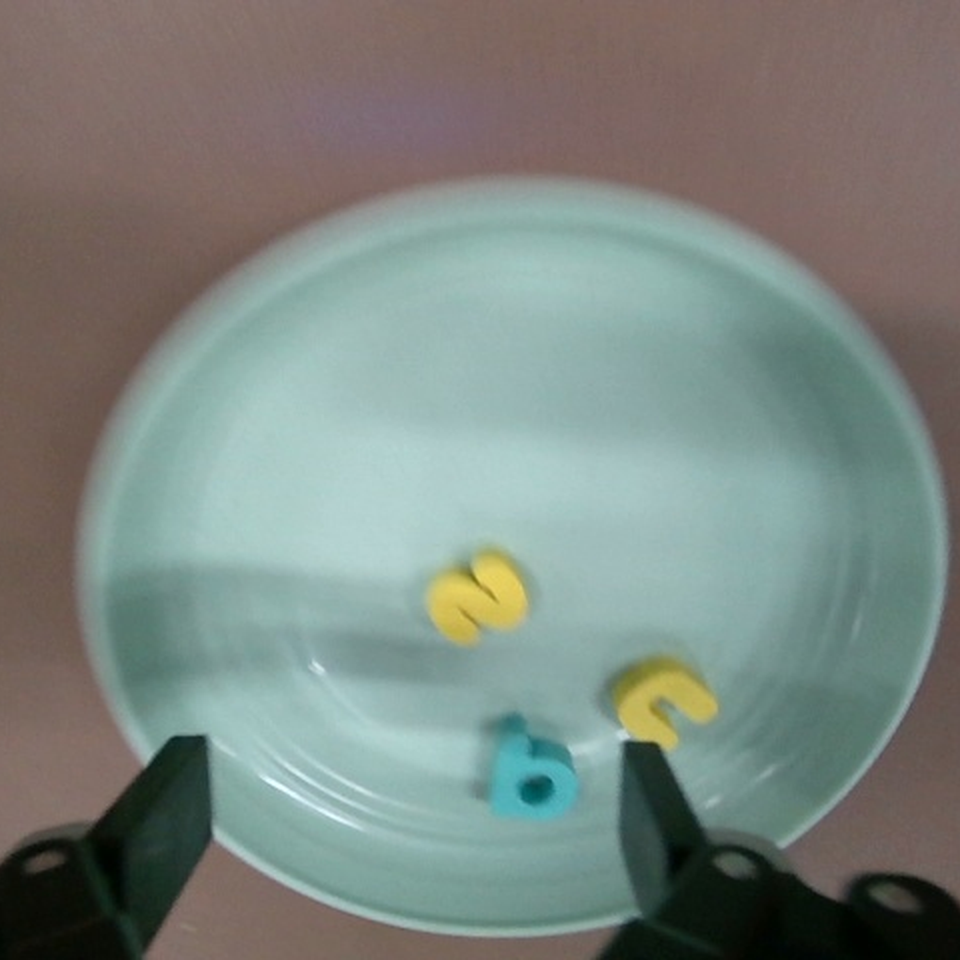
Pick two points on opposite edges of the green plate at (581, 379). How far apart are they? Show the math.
Actual size ≈ 19.5 cm
Edge pixels: (126, 733), (893, 372)
Size in pixels = √((893 − 126)² + (733 − 372)²) = 848 px
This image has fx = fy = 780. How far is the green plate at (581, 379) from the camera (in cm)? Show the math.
Distance = focal length × actual size / size in pixels = 780 × 19.5 / 848 = 17.9 cm
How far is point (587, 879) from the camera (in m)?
0.22
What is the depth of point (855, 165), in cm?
16.8
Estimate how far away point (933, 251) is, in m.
0.17
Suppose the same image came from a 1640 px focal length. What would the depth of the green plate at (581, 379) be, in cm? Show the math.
Distance = focal length × actual size / size in pixels = 1640 × 19.5 / 848 = 37.7 cm
